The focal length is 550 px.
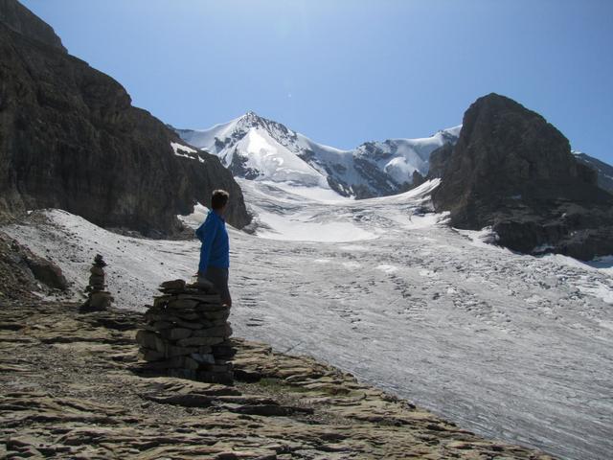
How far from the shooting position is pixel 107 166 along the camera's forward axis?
50.1m

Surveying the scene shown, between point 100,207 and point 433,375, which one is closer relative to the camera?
point 433,375

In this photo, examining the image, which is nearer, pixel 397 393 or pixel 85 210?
pixel 397 393

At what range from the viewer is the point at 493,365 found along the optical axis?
22.1 meters

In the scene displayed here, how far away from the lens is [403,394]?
51.2ft

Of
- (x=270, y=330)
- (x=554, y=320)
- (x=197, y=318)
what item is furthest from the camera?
(x=554, y=320)

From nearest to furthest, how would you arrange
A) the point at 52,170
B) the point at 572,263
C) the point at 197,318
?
1. the point at 197,318
2. the point at 52,170
3. the point at 572,263

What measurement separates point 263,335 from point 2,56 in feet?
111

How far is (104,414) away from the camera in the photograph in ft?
19.0

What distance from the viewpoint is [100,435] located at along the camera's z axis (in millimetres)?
5133

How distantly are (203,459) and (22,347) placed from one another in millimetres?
5985

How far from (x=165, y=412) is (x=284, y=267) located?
114 ft

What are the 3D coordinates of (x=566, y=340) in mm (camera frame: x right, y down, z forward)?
(13627, 5797, 28906)

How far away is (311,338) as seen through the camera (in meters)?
22.3

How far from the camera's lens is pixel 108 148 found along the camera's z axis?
2012 inches

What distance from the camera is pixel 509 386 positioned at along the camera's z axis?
19109mm

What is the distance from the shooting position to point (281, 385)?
9.47 m

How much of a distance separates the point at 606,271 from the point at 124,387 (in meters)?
56.6

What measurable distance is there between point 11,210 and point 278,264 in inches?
725

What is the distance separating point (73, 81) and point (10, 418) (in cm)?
5587

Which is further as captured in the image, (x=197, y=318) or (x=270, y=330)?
(x=270, y=330)

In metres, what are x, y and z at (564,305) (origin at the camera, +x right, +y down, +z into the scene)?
(17.08, 4.98, 36.50)

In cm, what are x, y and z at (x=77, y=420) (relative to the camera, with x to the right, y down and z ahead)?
(-227, 188, 547)
